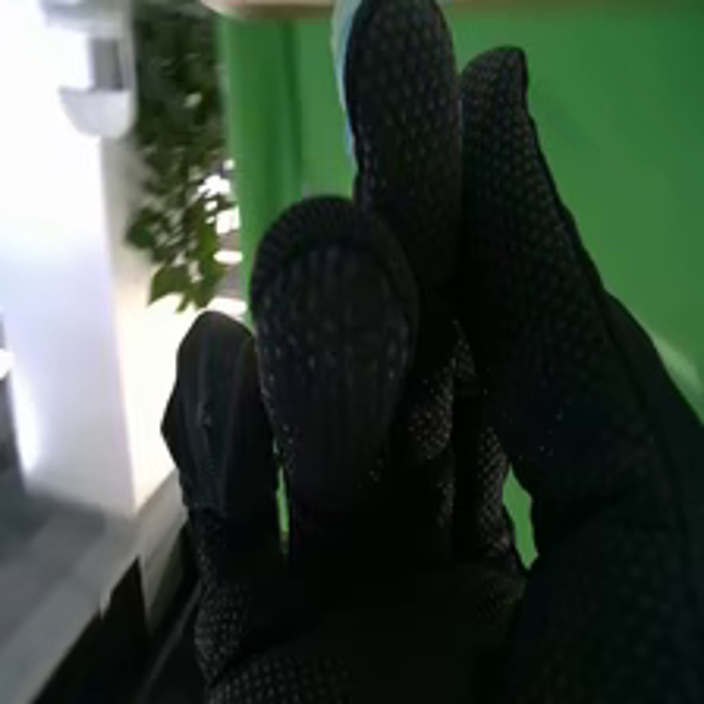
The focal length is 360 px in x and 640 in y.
Ranking point x=136, y=268 and point x=639, y=256 by depth, the farther comes out as point x=136, y=268.
Taking depth into account, point x=136, y=268 and point x=55, y=498 are 1.3 m apart.
In camera coordinates, point x=592, y=187 has a depth of 1.0 m.
From the camera's viewpoint, the farther of point x=48, y=249 and point x=55, y=498 is point x=55, y=498.
Taking depth into account, point x=95, y=249 and point x=48, y=249 are 0.4 m apart.
Of point x=664, y=139 and point x=95, y=249, the one sitting further away is point x=95, y=249.
